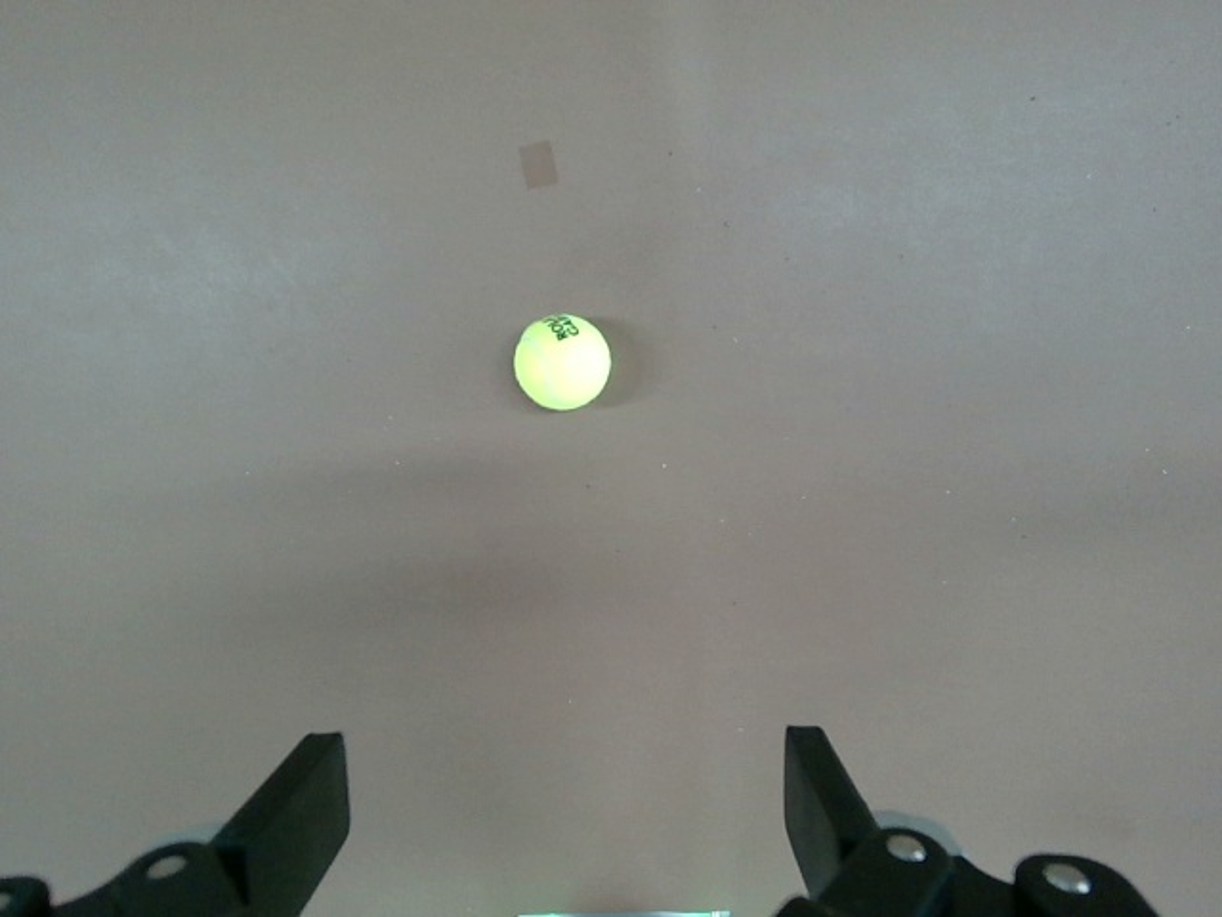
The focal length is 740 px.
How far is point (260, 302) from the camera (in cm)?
57.4
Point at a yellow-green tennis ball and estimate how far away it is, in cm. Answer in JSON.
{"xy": [562, 358], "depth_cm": 50.5}
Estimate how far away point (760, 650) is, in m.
0.605
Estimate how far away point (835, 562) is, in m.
0.585
